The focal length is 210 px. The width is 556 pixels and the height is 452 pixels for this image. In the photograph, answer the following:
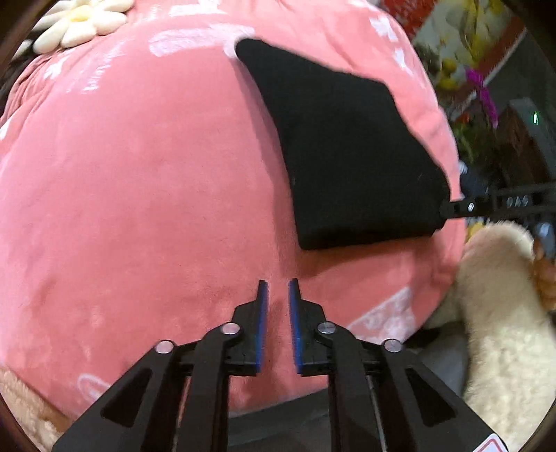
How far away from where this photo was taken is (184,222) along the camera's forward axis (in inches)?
5.21

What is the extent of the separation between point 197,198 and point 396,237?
0.176 m

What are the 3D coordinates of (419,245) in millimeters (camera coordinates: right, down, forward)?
(158, 14, 206)

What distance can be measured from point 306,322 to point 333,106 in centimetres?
18.0

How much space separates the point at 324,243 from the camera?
6.05 inches

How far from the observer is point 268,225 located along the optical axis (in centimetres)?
15.0

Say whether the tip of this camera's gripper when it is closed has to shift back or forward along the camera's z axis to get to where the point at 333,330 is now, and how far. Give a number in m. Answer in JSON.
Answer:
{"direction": "back", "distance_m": 0.057}

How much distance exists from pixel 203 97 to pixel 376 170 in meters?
0.173

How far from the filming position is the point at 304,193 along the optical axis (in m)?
0.150

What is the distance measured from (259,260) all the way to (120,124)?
17.5 centimetres

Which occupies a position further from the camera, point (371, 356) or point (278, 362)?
point (278, 362)

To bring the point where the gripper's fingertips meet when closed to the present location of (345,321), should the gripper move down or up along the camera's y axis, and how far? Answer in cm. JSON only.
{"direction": "down", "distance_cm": 3.4}

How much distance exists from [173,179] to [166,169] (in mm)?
11

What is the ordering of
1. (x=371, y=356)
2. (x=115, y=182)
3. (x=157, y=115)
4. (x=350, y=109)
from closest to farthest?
(x=371, y=356)
(x=115, y=182)
(x=157, y=115)
(x=350, y=109)

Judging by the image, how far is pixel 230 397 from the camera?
11.0 cm

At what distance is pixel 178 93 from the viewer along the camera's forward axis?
0.537 ft

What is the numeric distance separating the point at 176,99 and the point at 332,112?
14.8 centimetres

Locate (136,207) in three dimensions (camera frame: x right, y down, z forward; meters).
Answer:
(-0.098, -0.018, 0.124)

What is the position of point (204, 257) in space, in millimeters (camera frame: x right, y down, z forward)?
(-47, 15, 130)

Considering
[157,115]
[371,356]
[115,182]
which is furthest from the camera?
[157,115]

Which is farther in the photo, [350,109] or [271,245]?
[350,109]

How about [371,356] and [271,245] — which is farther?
[271,245]

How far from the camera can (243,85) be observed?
7.46 inches

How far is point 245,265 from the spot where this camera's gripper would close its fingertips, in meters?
0.027

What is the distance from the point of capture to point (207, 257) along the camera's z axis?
13.1 cm

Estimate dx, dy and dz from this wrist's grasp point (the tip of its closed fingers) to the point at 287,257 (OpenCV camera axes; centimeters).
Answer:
(0.6, -1.9, 1.8)

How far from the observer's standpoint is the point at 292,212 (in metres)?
0.160
